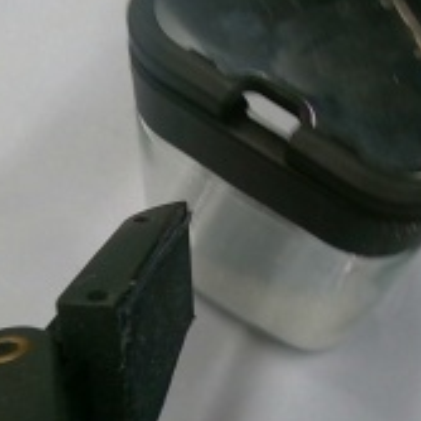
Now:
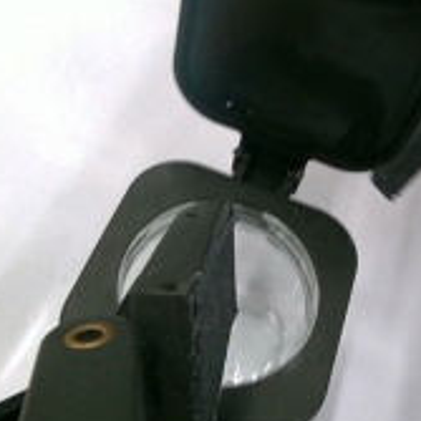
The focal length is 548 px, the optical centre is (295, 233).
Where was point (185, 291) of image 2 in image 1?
on the gripper
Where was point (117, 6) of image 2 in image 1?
out of view
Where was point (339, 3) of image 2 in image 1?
out of view
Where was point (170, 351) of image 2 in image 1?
on the gripper
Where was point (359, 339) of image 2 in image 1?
out of view
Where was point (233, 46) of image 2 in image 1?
out of view
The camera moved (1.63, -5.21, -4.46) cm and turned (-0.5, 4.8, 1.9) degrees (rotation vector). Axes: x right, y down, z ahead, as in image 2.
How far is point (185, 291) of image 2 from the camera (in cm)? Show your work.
Same point in image 1: it moves with the camera, so can't triangulate
Depth ≈ 7.5 cm
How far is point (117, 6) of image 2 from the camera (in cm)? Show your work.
Same point in image 1: out of view, so can't triangulate
Depth ≈ 31.2 cm
